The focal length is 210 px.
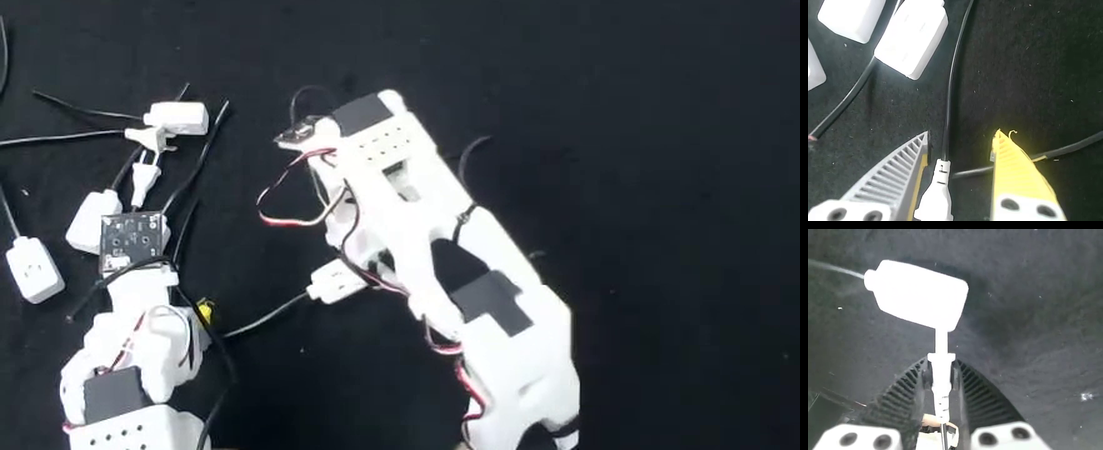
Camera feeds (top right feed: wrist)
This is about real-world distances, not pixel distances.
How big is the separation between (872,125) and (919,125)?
0.111 feet

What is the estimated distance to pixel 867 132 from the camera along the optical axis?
0.150 meters

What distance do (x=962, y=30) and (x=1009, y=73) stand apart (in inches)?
1.78

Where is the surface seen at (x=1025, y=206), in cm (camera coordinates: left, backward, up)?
(-2.6, -7.3, -3.4)

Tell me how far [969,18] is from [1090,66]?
3.51 inches

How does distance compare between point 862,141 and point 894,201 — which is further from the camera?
point 862,141

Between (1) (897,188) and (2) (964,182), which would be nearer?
(1) (897,188)

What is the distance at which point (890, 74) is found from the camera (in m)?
0.152

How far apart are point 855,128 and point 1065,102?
147 mm

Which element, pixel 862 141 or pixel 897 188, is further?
pixel 862 141

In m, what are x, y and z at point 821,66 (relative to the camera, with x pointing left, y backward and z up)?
(0.095, -0.155, 0.030)

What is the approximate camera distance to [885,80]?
15.2 centimetres

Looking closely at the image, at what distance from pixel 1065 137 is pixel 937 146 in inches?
3.39

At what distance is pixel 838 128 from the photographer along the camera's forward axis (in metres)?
0.152

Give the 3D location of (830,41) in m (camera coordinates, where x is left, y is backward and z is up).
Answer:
(0.089, -0.157, 0.049)

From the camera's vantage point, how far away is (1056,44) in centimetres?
14.5

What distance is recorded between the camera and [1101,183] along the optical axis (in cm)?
13.6

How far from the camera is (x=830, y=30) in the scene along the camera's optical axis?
15.8cm

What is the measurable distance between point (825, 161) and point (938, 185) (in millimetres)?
87

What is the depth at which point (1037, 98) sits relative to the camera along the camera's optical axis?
144mm

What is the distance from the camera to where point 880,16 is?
0.155m
